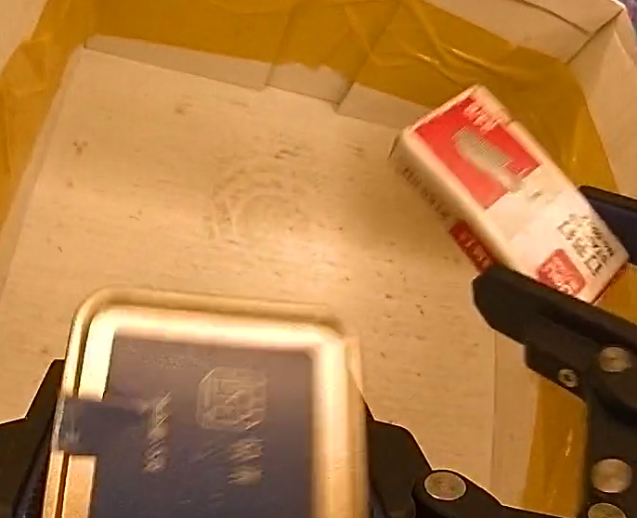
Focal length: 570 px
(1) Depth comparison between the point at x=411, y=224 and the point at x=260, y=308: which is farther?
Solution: point at x=411, y=224
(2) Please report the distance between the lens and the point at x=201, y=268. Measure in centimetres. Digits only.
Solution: 22.1
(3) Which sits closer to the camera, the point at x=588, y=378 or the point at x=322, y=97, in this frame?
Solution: point at x=588, y=378
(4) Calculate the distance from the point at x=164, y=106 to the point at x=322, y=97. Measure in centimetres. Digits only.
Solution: 7.6
